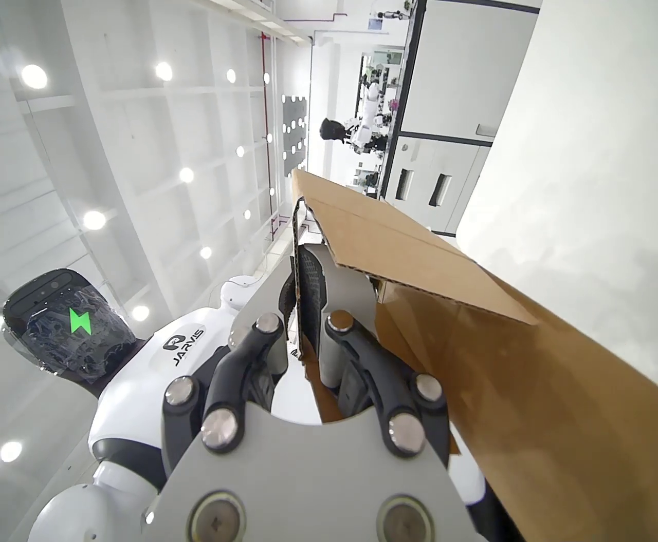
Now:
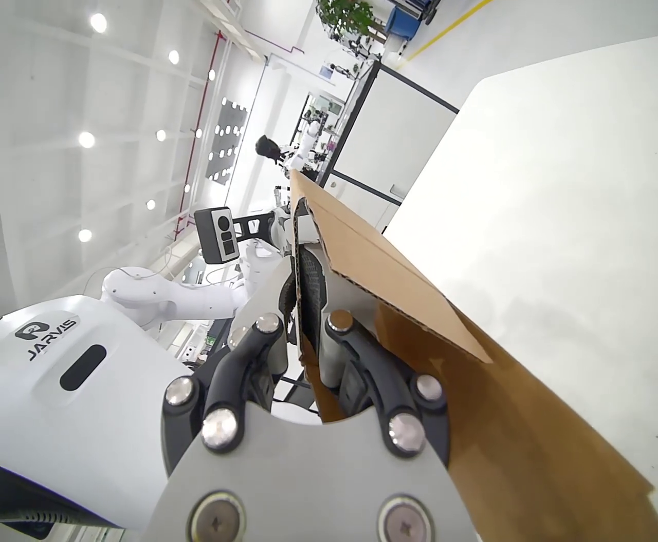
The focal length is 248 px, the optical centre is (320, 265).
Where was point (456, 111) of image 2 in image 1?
[536, 11]
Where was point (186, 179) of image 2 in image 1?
[269, 183]
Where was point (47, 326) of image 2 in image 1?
[184, 337]
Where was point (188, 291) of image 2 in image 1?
hidden
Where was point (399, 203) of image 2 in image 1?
[489, 144]
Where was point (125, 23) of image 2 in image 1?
[184, 61]
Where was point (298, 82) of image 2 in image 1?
[349, 47]
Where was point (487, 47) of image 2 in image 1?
out of view
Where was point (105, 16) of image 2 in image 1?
[168, 63]
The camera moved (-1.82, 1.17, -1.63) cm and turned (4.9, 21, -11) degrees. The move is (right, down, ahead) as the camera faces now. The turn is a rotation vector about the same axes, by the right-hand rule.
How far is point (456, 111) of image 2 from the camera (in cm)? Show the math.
In image 1: (536, 11)
Lens distortion: too large to triangulate
Estimated depth ≈ 76.7 cm
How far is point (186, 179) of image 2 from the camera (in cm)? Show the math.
In image 1: (269, 183)
Lens distortion: small
With the camera's turn undone = (269, 183) rotated by (-4.9, -21, 11) degrees = (183, 178)
Shift in x = 183 - 186 = -3 px, too small to triangulate
Estimated depth ≈ 614.7 cm
